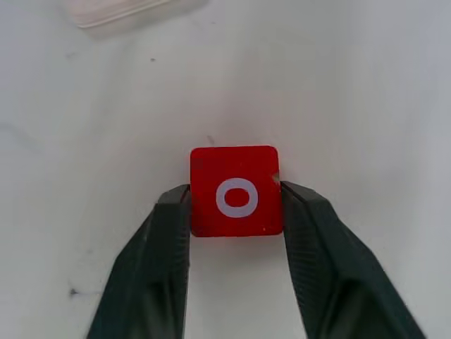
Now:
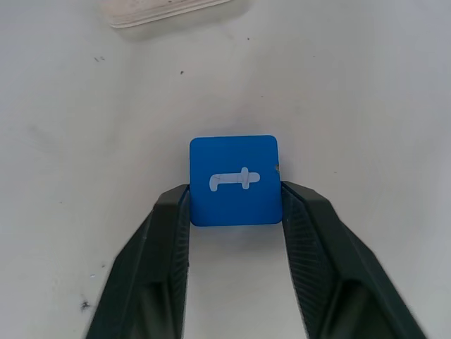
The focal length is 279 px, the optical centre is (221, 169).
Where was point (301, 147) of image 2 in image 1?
[268, 125]
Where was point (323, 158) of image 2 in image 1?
[291, 134]
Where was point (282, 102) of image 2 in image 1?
[246, 83]
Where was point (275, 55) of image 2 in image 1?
[236, 39]
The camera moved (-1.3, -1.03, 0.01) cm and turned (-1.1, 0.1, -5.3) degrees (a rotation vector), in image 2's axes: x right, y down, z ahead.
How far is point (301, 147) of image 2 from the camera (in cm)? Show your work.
In image 1: (268, 125)
Lens distortion: small
Corrected for the turn = (268, 125) rotated by (1.1, -0.1, 5.3) degrees = (272, 124)
Shift in x = 272 - 301 = -29 px
Pixels from centre = 272 - 221 = 51 px
Depth = (focal length · move right - pixels from centre · move ahead) / shift = (279 · (-1.3) - 51 · 0.01) / (-29) = (-362.7 - 0.51) / (-29) = -363.21 / (-29) = 12.5 cm
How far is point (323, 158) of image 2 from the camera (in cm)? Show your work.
In image 1: (291, 134)
Lens distortion: small
Corrected for the turn = (291, 134) rotated by (1.1, -0.1, 5.3) degrees = (294, 135)
Shift in x = 294 - 323 = -29 px
Pixels from centre = 294 - 221 = 73 px
Depth = (focal length · move right - pixels from centre · move ahead) / shift = (279 · (-1.3) - 73 · 0.01) / (-29) = (-362.7 - 0.73) / (-29) = -363.43 / (-29) = 12.5 cm
